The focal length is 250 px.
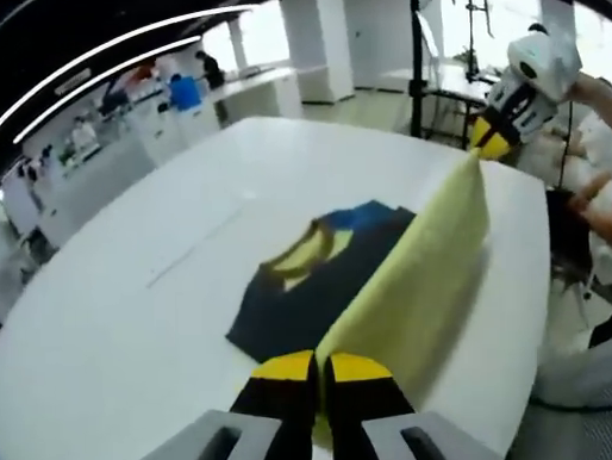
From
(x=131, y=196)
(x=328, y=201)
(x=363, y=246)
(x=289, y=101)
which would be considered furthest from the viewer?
(x=289, y=101)

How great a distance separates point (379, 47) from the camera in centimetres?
362.9

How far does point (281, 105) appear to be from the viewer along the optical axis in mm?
2791

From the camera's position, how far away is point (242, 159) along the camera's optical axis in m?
0.711

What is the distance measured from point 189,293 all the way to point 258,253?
0.430ft

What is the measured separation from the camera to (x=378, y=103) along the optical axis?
3.678 meters

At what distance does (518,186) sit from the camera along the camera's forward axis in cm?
42.4

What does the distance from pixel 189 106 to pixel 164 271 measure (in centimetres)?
235.4

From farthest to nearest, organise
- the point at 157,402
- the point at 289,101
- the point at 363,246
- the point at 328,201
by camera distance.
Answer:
the point at 289,101 > the point at 328,201 > the point at 363,246 > the point at 157,402

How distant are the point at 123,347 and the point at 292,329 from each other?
28.9cm

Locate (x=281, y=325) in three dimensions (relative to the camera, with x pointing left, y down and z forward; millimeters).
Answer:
(30, 115, 290)

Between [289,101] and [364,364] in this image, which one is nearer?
[364,364]

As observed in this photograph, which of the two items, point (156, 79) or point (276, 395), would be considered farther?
point (156, 79)

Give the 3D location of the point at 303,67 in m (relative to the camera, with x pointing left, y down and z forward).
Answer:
(0.086, -2.849, 3.775)

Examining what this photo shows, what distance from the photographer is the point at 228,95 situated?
7.566 ft

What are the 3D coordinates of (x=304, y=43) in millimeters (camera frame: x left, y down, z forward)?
(75, -3180, 3456)

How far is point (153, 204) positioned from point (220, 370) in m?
0.553

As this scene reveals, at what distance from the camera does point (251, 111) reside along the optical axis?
3.082 m

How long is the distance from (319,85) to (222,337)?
426.7cm

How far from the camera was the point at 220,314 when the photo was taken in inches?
12.77

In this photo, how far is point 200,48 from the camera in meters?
4.590

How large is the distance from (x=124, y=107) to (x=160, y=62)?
1.359 meters
